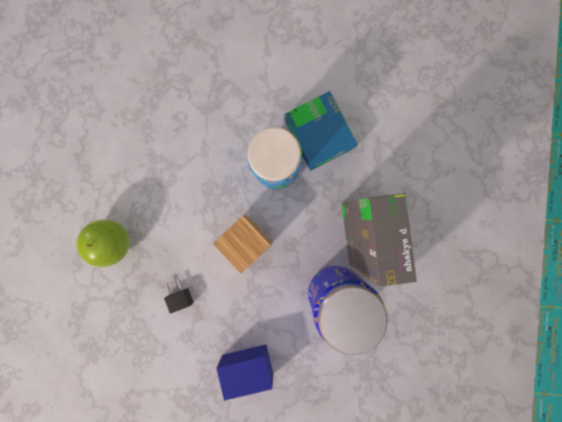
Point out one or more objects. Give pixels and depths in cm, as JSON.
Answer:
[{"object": "block", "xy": [245, 372], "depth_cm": 46.5}, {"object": "plug", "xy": [178, 298], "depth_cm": 49.3}, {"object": "jar", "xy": [275, 157], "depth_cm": 39.8}, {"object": "box", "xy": [380, 239], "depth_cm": 34.5}]

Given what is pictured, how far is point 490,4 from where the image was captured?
1.685ft

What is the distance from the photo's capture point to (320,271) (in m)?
0.498

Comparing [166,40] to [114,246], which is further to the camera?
[166,40]

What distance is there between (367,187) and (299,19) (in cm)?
27.6

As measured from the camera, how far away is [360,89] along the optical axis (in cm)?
51.4

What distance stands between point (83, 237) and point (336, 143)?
37.0 cm

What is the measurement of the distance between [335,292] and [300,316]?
0.505 feet

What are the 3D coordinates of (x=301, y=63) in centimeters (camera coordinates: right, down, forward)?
(3.1, -22.4, 51.6)

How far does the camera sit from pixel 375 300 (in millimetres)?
375

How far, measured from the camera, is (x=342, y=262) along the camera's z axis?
0.511 m

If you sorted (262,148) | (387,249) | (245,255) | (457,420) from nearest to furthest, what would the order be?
(387,249) < (262,148) < (245,255) < (457,420)

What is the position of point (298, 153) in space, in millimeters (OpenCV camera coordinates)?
(20, -67, 398)

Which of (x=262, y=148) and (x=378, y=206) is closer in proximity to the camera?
(x=378, y=206)

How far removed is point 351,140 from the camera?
48.5cm

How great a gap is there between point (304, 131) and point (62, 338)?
477mm

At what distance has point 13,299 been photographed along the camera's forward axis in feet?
1.693

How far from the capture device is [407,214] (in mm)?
345
